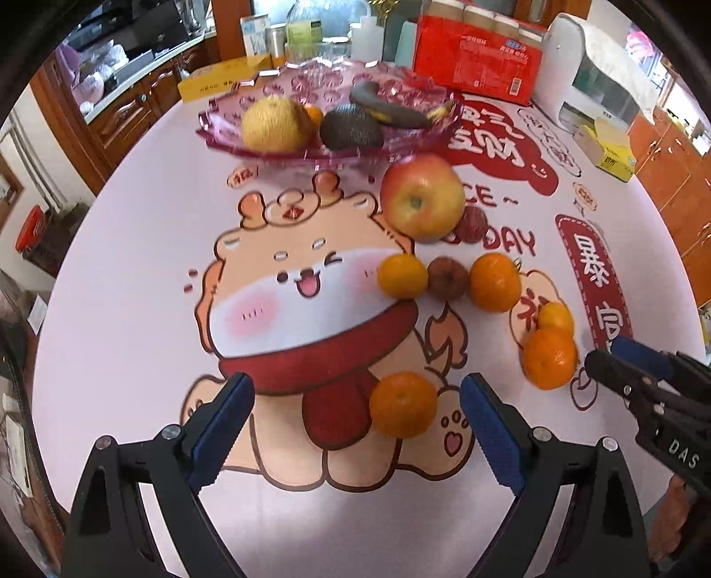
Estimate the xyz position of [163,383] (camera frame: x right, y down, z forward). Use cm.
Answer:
(-14.7, 6.3, 16.7)

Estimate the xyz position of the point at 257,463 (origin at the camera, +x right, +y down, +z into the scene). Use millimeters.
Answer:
(-64, 106, 149)

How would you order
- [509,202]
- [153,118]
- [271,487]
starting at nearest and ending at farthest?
[271,487] < [509,202] < [153,118]

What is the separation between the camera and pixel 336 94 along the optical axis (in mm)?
298

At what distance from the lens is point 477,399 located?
3.71 inches

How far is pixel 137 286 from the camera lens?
0.200 metres

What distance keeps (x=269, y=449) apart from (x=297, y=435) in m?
0.022

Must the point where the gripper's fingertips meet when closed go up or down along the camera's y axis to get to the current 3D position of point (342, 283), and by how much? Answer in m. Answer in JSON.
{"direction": "up", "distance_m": 0.048}

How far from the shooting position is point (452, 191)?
17.9 cm

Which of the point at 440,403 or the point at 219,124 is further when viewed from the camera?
the point at 219,124

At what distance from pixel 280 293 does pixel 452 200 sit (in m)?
0.145

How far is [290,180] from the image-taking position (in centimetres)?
25.2

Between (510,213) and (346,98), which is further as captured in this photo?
(346,98)

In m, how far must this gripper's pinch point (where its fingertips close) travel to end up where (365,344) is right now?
0.056

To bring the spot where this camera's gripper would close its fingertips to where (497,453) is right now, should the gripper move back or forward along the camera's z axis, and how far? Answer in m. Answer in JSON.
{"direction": "back", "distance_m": 0.057}

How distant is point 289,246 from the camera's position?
217 mm

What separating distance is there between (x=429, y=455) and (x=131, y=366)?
0.795 feet

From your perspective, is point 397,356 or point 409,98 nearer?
point 397,356

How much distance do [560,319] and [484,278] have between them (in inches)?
3.02

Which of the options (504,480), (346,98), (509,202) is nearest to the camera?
(504,480)

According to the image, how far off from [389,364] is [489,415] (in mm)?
101

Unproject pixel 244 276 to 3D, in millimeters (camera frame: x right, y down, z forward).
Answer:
(-87, -20, 205)

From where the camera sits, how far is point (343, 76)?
0.941 feet

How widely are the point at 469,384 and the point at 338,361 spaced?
9.6cm

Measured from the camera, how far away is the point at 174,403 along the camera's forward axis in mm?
161

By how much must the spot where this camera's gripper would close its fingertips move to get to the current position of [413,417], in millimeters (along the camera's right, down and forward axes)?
(33, 28, 7)

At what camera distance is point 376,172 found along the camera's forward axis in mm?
259
